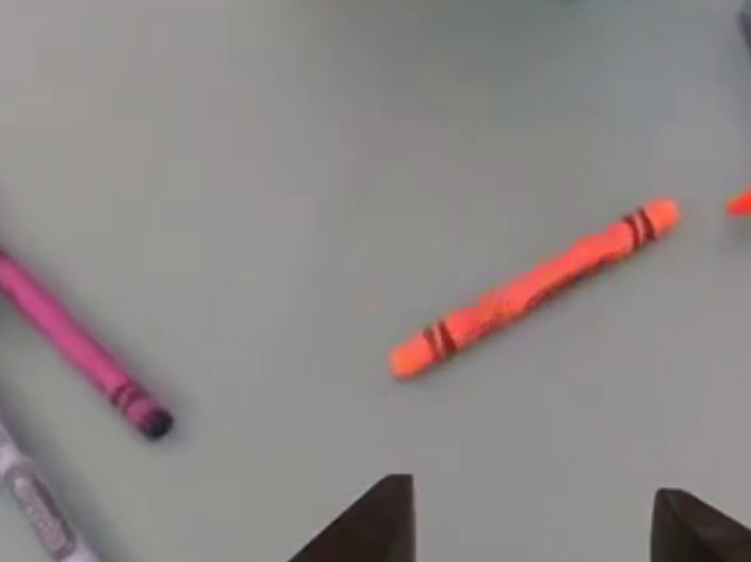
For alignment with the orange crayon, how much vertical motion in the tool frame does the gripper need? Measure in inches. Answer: 0.5 inches up
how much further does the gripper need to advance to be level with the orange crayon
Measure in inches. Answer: around 3.9 inches
